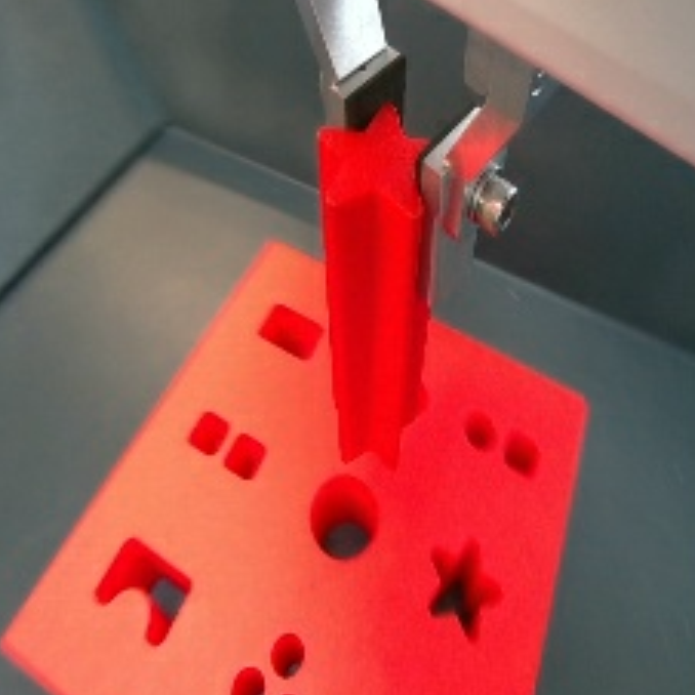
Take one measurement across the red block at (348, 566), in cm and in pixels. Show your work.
True size ≈ 23.0 cm
Edge pixels: (126, 455), (539, 661)
Size in pixels = sqrt((539 - 126)^2 + (661 - 455)^2) = 462 px
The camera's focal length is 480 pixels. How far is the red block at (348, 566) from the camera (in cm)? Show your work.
Depth = focal length * true size / size in pixels = 480 * 23.0 / 462 = 23.9 cm
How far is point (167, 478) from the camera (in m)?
0.261
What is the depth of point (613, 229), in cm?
36.3
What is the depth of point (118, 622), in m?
0.226
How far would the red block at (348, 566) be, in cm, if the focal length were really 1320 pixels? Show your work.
Depth = focal length * true size / size in pixels = 1320 * 23.0 / 462 = 65.7 cm
